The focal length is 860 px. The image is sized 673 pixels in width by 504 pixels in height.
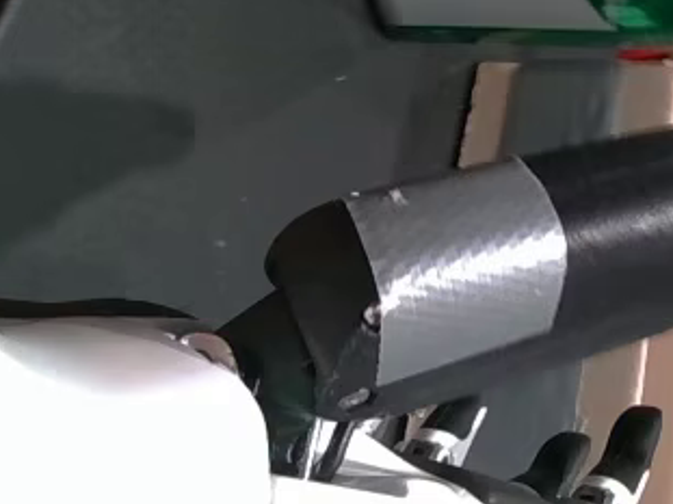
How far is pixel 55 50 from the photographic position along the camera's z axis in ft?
0.583

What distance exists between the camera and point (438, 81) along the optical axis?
13.70 inches

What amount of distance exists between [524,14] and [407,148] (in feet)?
0.264

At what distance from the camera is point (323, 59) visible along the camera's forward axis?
267 millimetres

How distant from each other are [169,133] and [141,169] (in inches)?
0.49

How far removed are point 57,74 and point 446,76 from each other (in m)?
0.207

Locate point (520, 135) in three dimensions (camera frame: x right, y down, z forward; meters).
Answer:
(0.082, -0.052, 0.370)

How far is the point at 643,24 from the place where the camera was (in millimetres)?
251

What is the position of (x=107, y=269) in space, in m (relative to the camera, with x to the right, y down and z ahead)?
(-0.049, 0.003, 0.198)

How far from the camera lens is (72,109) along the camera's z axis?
0.602ft

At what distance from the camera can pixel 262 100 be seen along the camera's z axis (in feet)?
0.792

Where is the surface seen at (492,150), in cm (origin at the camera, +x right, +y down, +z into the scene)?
(6.9, -4.5, 37.3)

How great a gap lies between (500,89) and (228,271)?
19.2 cm

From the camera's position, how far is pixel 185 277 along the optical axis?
221 millimetres

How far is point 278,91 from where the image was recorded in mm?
247

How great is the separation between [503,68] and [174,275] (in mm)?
220

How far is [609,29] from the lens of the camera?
25.7 cm
